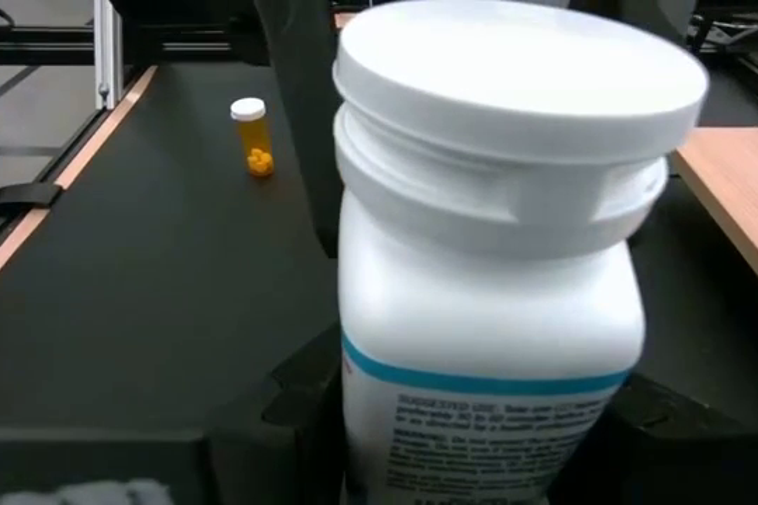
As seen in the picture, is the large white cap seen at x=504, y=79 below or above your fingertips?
above
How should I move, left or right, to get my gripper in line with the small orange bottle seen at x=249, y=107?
left
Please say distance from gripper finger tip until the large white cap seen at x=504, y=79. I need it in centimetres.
approx. 7.2 cm
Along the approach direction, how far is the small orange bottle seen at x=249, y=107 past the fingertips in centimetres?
approx. 28.4 cm
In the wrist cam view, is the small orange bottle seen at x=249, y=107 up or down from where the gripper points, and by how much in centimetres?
3.9 cm up
